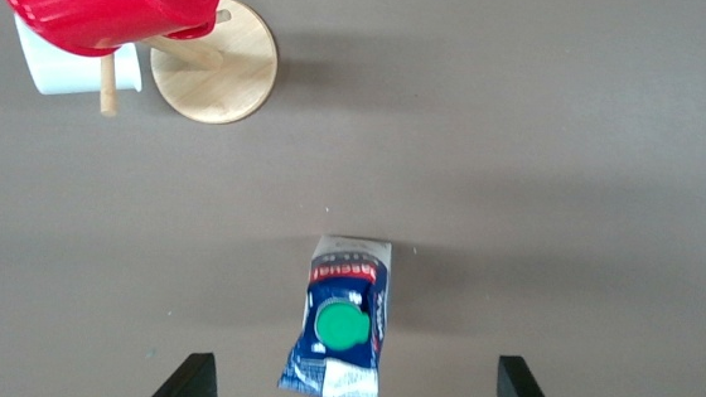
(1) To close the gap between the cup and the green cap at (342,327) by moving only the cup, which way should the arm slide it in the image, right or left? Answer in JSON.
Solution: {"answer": "right"}
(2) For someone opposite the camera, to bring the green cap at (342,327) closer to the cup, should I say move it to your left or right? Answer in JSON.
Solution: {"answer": "right"}
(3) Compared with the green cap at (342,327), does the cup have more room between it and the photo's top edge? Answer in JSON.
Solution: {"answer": "no"}
